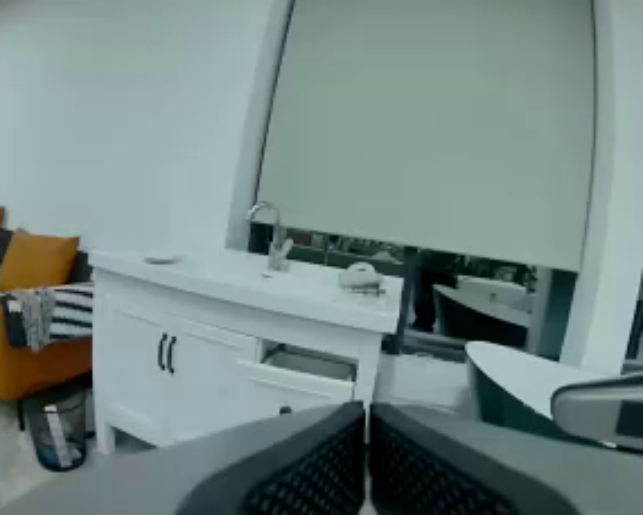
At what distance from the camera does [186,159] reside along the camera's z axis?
1.545 meters

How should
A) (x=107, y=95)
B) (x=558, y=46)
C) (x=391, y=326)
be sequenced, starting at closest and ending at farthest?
(x=391, y=326)
(x=558, y=46)
(x=107, y=95)

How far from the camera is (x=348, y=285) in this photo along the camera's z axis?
123.6 centimetres

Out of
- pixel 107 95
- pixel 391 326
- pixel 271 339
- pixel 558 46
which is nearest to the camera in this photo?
pixel 391 326

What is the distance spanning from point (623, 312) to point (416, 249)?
0.973 m

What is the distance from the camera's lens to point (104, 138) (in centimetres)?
169.1

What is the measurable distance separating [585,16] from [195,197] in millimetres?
2166

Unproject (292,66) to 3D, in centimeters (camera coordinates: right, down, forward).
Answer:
(-16.5, -96.3, 158.6)

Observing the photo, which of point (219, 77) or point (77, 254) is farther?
point (77, 254)

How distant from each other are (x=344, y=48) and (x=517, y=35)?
2.859 feet

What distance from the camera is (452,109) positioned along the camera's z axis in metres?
1.405

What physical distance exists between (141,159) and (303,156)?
836 mm

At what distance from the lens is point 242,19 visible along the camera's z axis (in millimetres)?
1454

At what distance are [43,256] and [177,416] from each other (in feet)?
4.314

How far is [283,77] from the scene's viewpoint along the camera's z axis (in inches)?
63.03

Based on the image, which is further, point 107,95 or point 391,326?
point 107,95

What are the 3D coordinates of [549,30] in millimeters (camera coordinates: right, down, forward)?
(1105, -1125, 1255)

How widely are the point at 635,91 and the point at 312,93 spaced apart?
5.014 feet

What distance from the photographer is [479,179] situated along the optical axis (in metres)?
1.396

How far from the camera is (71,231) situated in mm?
1782

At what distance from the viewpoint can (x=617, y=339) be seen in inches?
44.29

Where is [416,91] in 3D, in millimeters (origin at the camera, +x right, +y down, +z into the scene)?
(432, -777, 1441)

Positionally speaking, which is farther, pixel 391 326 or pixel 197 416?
pixel 197 416
